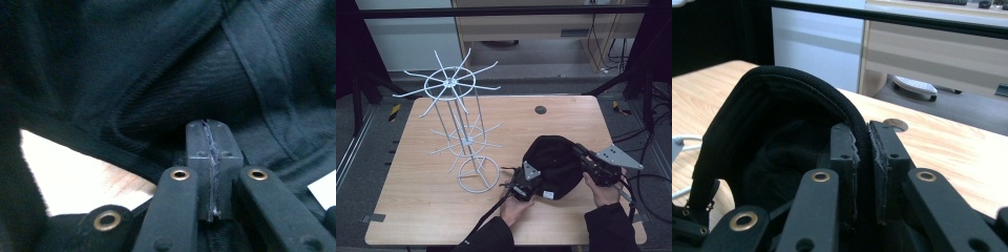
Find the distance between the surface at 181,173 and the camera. The surface at 181,173 appears at a camera distance of 75 millimeters.
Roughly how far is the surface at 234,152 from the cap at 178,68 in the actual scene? distance from the surface at 234,152 to the cap at 178,68 is roughly 60 millimeters
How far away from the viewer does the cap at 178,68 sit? The camera sees the cap at 178,68 at a depth of 122 millimeters.
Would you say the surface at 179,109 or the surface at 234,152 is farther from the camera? Of the surface at 179,109 and the surface at 234,152, the one farther from the camera is the surface at 179,109.
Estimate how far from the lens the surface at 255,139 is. The surface at 255,139 appears at a camera distance of 134 millimeters.
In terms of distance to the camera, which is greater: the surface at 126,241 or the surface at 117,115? Of the two, the surface at 126,241 and the surface at 117,115, the farther is the surface at 117,115.
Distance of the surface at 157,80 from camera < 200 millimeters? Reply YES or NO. YES
